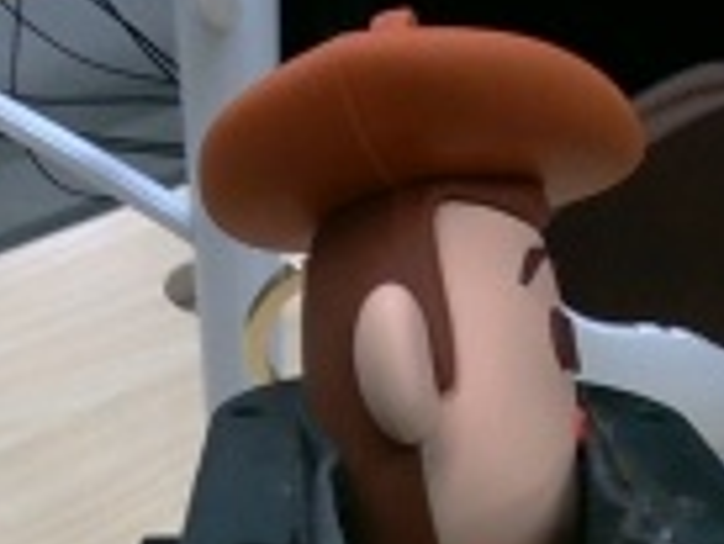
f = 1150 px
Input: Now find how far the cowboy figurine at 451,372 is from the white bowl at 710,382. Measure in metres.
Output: Measured point to point, the white bowl at 710,382 and the cowboy figurine at 451,372 are 0.249 metres apart.
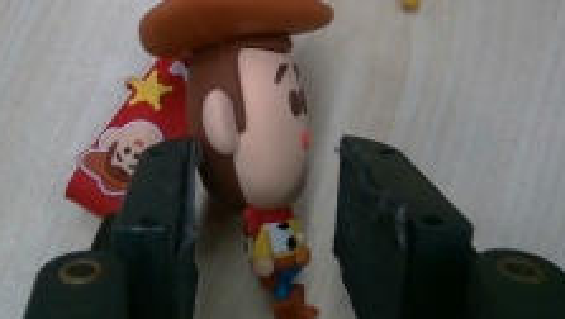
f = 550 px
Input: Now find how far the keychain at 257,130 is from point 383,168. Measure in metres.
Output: Measured point to point, point 383,168 and the keychain at 257,130 are 0.020 metres apart.
